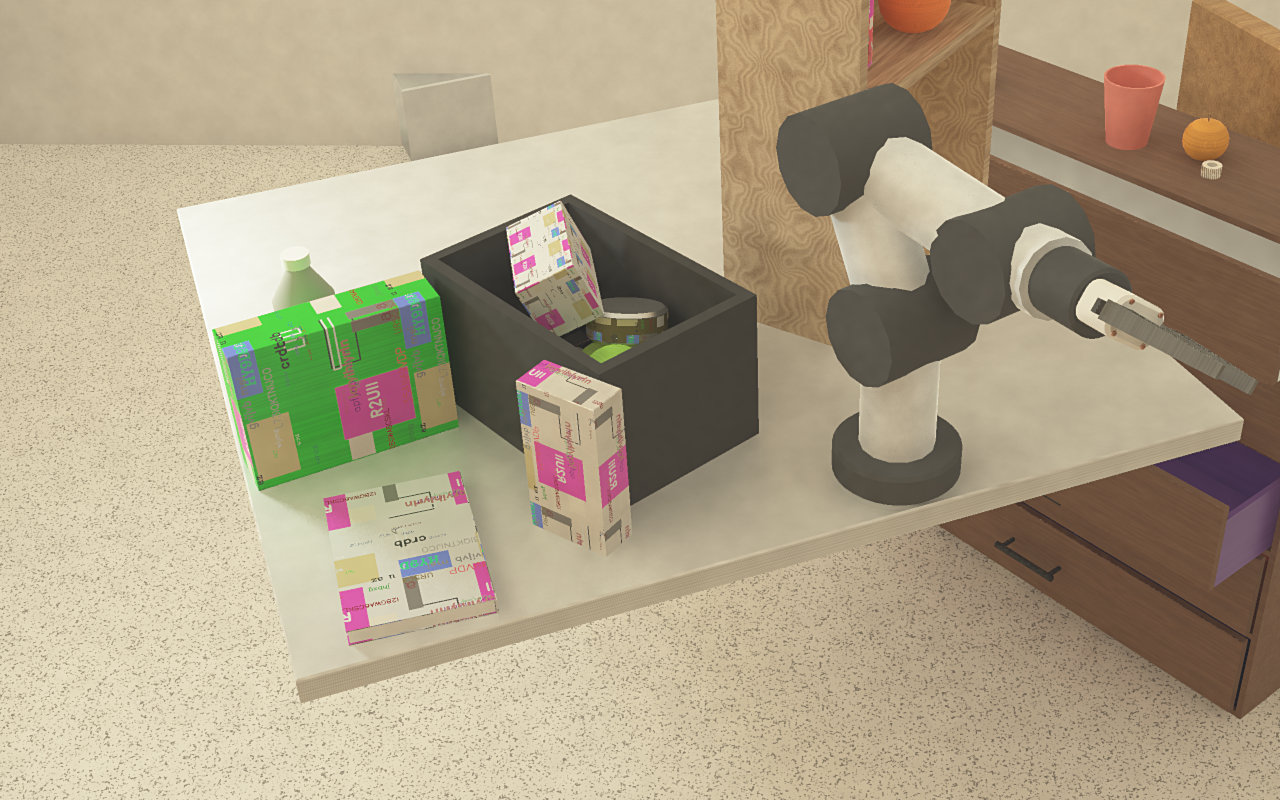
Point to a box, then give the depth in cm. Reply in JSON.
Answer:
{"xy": [575, 456], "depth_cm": 150.7}

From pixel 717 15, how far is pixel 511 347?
0.412 meters

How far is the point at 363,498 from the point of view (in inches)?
63.97

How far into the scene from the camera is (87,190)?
161.26 inches

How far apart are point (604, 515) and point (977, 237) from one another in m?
0.427

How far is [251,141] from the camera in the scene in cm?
425.1

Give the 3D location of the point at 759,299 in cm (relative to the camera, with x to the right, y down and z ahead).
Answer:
(13.7, -11.5, 186.3)

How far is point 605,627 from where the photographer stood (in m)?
2.686

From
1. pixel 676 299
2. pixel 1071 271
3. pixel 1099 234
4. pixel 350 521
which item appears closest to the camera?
pixel 1071 271

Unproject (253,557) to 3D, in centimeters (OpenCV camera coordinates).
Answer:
(-68.3, 27.8, 288.3)

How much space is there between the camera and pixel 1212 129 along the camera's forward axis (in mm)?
2186

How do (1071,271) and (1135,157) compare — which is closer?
(1071,271)

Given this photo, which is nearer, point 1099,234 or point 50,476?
point 1099,234

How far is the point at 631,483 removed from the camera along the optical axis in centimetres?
160.6

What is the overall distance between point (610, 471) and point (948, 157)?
72.7 cm

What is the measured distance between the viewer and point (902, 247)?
149.8 centimetres

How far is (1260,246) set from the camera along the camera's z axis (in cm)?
223.7

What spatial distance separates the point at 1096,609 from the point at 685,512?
1.215 metres
